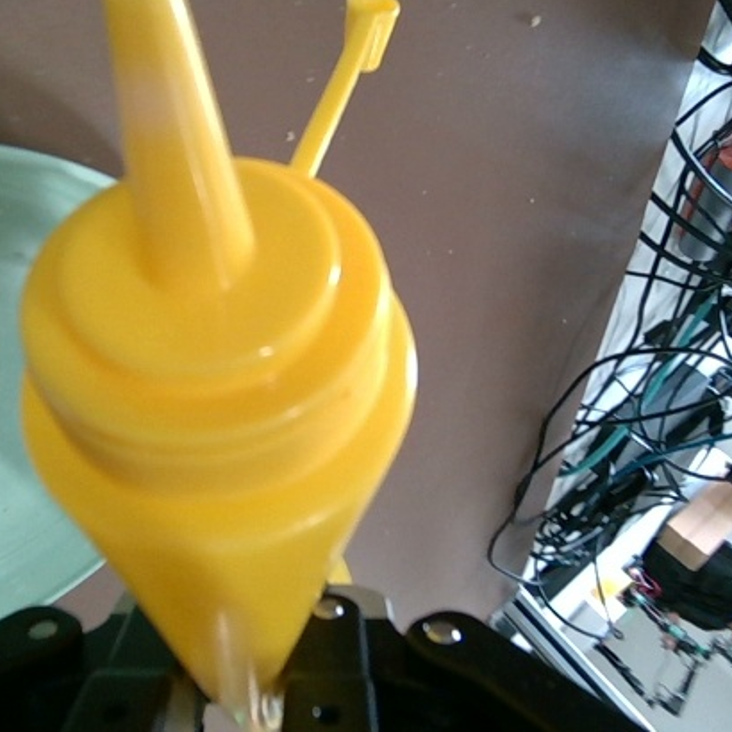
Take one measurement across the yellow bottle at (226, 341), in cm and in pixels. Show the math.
Real size ~ 4.3 cm
Edge pixels: (21, 305), (415, 375)
Size in pixels = sqrt((415 - 21)**2 + (375 - 305)**2) = 400 px
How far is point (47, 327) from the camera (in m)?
0.068
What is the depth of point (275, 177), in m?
0.077
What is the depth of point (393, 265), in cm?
33.9
